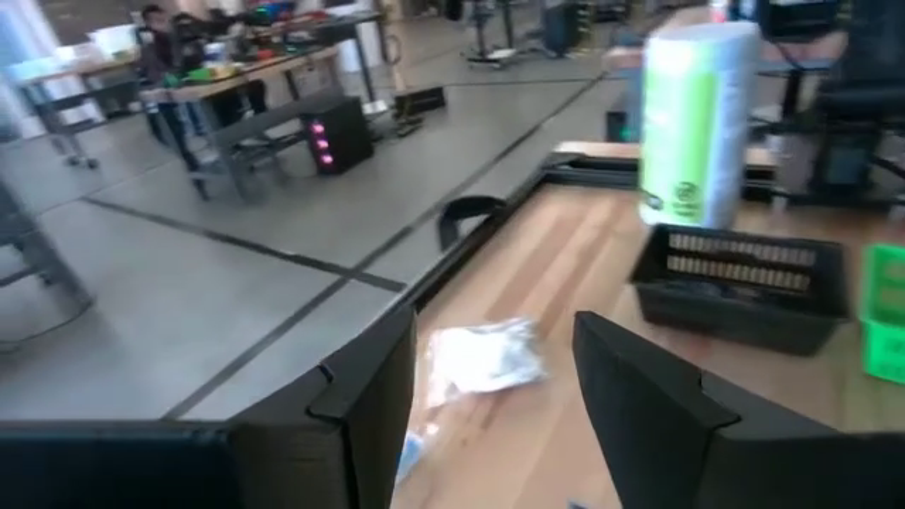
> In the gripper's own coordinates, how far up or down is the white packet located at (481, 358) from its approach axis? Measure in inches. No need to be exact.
down: 7 inches
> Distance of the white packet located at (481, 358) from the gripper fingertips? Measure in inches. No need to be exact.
12 inches
